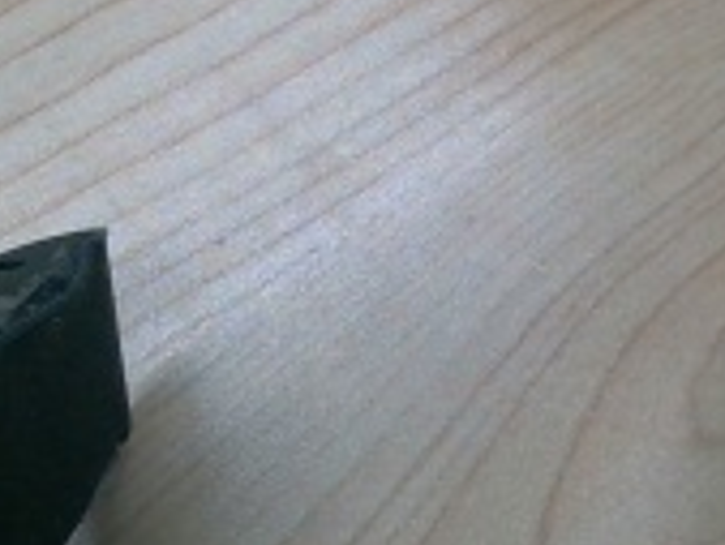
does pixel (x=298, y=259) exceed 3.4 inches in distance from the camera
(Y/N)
Y.

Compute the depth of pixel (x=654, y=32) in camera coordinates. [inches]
4.8 inches.

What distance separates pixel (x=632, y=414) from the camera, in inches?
3.9 inches.

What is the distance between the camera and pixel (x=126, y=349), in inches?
4.2 inches.

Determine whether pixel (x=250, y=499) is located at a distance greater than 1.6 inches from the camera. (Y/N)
Y.

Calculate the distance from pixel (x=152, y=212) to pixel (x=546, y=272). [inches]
1.9 inches.

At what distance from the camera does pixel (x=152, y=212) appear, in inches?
4.5 inches.

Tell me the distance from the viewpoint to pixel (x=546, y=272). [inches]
4.2 inches.

